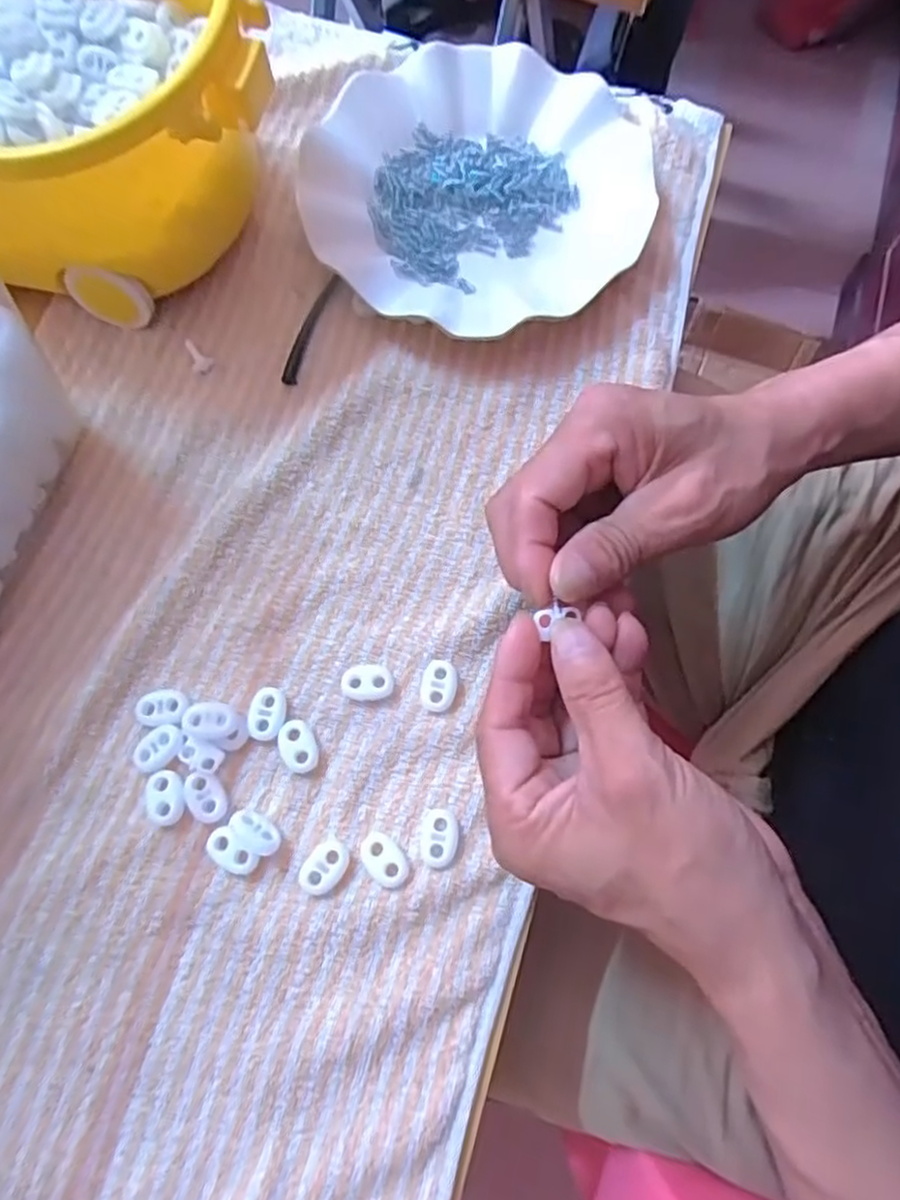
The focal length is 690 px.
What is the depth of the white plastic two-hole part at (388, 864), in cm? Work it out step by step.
Edge pixels: (365, 838), (403, 885)
Actual size ≈ 2.4 cm
Size in pixels = √((403 - 365)² + (885 - 838)²) = 60 px
Distance = focal length × actual size / size in pixels = 690 × 2.4 / 60 = 27.6 cm
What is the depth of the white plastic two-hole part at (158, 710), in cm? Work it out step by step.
Edge pixels: (135, 708), (188, 707)
Actual size ≈ 2.3 cm
Size in pixels = √((188 - 135)² + (708 - 707)²) = 53 px
Distance = focal length × actual size / size in pixels = 690 × 2.3 / 53 = 29.9 cm
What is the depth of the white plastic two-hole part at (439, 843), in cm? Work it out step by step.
Edge pixels: (441, 809), (438, 870)
Actual size ≈ 2.5 cm
Size in pixels = √((441 - 438)² + (870 - 809)²) = 61 px
Distance = focal length × actual size / size in pixels = 690 × 2.5 / 61 = 28.3 cm
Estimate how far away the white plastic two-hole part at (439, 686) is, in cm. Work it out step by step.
Edge pixels: (439, 660), (439, 713)
Actual size ≈ 2.3 cm
Size in pixels = 713 - 660 = 53 px
Distance = focal length × actual size / size in pixels = 690 × 2.3 / 53 = 29.9 cm
